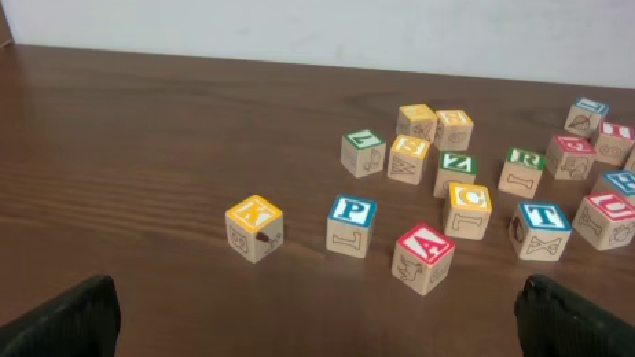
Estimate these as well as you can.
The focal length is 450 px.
**Question:** Gripper stays still; the cube located at (x=424, y=247) moves. Left or right in the image to align?
**Answer:** left

**Question:** Seen in the photo, is the yellow block located at (x=254, y=212) positioned left or right of the cube located at (x=424, y=247)?
**Answer:** left

**Question:** would the gripper's fingertips end up short of the yellow block located at (x=254, y=212) after going 8.2cm forward? True or false?
**Answer:** true

